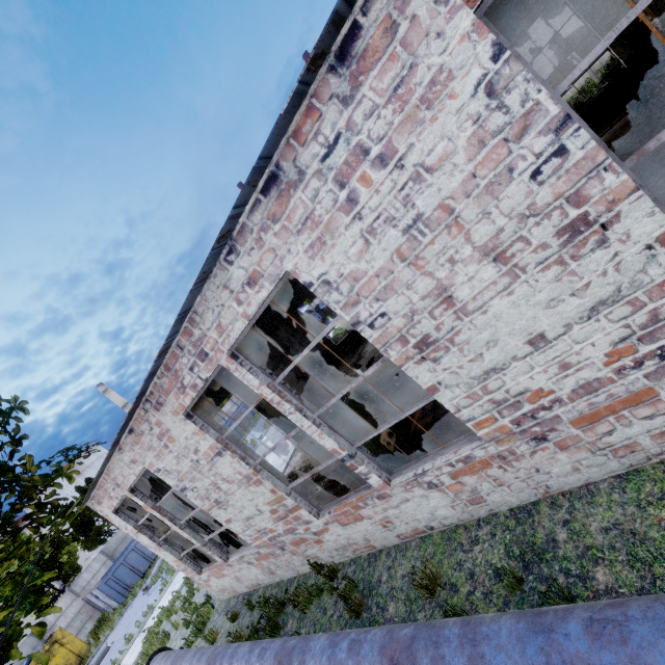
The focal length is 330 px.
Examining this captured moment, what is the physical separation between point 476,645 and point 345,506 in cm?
348

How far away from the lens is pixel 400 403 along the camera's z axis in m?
6.56

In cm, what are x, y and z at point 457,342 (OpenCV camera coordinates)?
(133, 10, 353)

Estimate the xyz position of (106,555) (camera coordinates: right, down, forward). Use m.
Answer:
(-19.85, 19.58, 29.20)

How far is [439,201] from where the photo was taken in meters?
2.92

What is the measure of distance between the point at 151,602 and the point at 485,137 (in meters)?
24.3

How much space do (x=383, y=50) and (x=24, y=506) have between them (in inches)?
226

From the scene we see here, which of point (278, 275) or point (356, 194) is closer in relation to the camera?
point (356, 194)

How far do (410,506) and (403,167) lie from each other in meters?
4.74

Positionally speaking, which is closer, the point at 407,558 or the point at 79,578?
the point at 407,558

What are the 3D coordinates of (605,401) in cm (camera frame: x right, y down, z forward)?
(275, 70, 335)

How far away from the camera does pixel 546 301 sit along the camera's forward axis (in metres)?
3.05

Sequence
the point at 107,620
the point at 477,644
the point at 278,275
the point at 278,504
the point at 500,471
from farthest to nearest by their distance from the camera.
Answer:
1. the point at 107,620
2. the point at 278,504
3. the point at 500,471
4. the point at 278,275
5. the point at 477,644

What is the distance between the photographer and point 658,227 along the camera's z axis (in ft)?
8.33

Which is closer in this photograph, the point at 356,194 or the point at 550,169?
the point at 550,169

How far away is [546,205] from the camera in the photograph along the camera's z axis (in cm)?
269

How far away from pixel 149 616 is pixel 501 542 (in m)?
19.0

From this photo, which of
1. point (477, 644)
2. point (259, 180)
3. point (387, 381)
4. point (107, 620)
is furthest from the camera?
point (107, 620)

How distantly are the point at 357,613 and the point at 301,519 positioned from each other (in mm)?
1714

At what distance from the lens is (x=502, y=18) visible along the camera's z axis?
6.52 metres

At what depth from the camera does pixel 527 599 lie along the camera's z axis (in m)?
3.60

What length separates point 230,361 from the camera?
4777 millimetres

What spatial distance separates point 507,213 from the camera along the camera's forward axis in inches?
110
